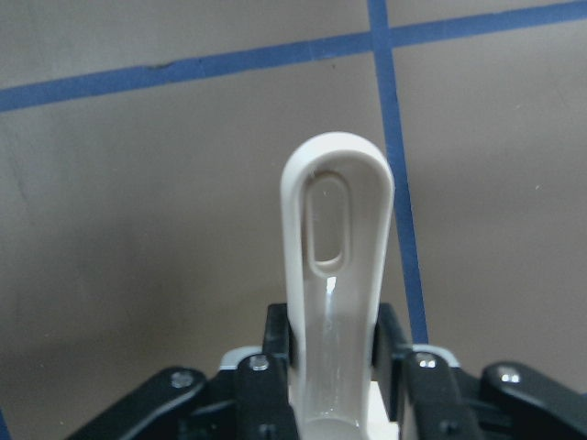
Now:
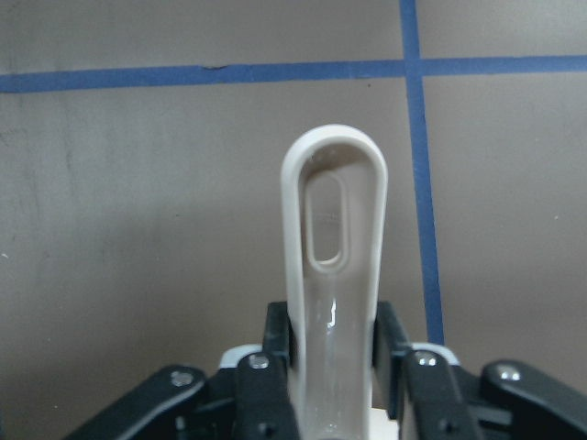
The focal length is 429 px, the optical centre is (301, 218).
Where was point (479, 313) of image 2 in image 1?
[460, 289]
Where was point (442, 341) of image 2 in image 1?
[424, 319]
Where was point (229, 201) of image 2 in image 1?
[197, 210]
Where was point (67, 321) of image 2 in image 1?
[55, 344]
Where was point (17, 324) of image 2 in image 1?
[7, 353]
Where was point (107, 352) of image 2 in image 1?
[100, 367]
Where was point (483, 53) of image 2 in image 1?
[460, 13]
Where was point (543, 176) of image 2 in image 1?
[525, 145]
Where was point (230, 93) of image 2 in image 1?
[182, 93]
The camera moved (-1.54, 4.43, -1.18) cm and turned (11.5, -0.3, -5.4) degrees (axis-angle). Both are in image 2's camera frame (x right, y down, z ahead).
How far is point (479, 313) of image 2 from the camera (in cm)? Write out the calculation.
Match in image 1: (460, 289)
Lens distortion: small
Without the rotation = (460, 289) rotated by (-11.5, 0.3, 5.4) degrees = (460, 398)
Parallax in y = 398 - 313 = 85 px
Pixels from centre = 398 - 218 = 180 px
Depth = (focal length * move down - pixels from centre * move ahead) / parallax = (429 * 4.43 - 180 * (-1.18)) / 85 = (1900.47 - (-212.4)) / 85 = 2112.87 / 85 = 24.9 cm
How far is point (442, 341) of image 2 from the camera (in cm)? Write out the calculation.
Match in image 1: (424, 319)
Lens distortion: small
Without the rotation = (424, 319) rotated by (-11.5, 0.3, 5.4) degrees = (421, 428)
Parallax in y = 428 - 341 = 87 px
Pixels from centre = 428 - 218 = 210 px
Depth = (focal length * move down - pixels from centre * move ahead) / parallax = (429 * 4.43 - 210 * (-1.18)) / 87 = (1900.47 - (-247.8)) / 87 = 2148.27 / 87 = 24.7 cm
